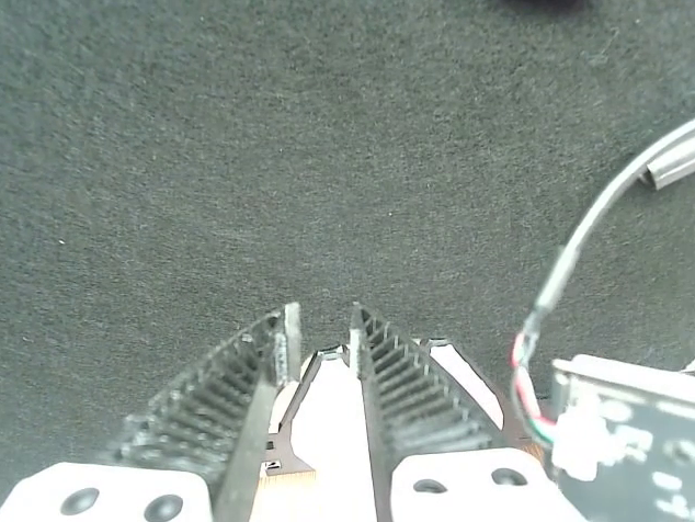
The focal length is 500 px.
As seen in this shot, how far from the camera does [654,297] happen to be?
228mm

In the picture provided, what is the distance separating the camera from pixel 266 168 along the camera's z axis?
0.621ft

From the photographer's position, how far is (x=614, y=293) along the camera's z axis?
0.225m

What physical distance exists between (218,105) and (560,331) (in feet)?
0.591

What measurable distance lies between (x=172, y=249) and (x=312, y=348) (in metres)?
0.079

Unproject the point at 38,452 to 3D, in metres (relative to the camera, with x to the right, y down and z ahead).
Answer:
(-0.167, 0.103, 0.268)

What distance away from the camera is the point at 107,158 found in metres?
0.186

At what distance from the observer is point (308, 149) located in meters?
0.186

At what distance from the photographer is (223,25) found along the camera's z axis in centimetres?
16.2

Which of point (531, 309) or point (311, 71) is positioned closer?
point (311, 71)

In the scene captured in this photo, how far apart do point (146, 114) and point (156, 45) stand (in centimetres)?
2.4

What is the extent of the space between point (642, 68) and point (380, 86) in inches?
3.58

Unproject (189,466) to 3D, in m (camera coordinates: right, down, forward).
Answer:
(-0.025, 0.032, 0.079)

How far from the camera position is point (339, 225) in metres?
0.203

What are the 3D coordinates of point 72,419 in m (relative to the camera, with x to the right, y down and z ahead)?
(-0.142, 0.082, 0.256)

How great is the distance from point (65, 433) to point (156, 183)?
0.158 meters

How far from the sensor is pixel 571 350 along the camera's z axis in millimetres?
242

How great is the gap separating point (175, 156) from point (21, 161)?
5.8 centimetres

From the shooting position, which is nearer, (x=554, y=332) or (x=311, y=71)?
(x=311, y=71)

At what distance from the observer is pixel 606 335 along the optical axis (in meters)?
0.238
